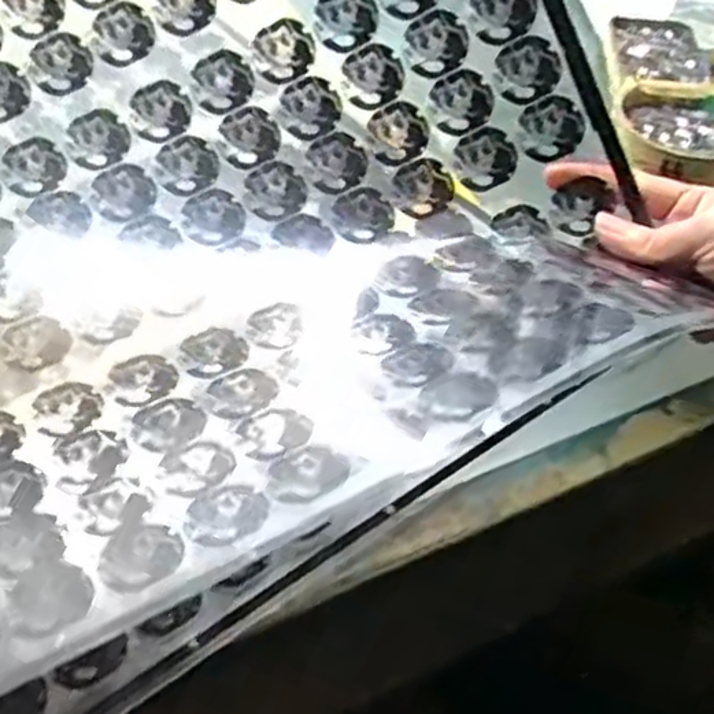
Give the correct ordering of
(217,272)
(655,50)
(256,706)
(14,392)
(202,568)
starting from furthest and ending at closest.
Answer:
(655,50) > (256,706) > (217,272) > (14,392) > (202,568)

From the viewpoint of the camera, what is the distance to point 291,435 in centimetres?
36.0

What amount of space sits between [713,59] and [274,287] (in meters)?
0.393

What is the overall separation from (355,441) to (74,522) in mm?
109

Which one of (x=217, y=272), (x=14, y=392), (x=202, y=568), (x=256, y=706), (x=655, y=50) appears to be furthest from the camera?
(x=655, y=50)

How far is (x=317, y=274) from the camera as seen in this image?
430 mm

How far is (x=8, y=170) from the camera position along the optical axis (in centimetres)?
43.9

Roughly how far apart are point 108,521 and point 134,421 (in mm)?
54

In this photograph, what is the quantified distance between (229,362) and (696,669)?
0.308 metres

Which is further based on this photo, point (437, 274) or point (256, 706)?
point (256, 706)

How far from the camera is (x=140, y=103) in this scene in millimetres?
451

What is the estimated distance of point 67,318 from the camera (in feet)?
1.349

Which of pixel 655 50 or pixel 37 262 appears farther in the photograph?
pixel 655 50

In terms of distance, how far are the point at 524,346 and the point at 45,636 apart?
0.698ft

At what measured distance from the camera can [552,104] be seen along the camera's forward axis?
0.445 metres

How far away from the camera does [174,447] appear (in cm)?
35.9

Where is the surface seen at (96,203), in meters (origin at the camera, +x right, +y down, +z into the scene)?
(-0.126, -0.074, 0.440)

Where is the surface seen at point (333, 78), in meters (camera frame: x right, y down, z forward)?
(-0.012, -0.137, 0.456)

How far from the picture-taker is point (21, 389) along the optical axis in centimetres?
38.8

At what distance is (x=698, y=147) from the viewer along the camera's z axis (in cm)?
58.3

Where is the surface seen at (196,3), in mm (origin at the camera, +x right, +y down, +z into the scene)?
(-79, -173, 449)

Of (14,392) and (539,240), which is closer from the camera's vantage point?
(14,392)

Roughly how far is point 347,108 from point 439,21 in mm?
59
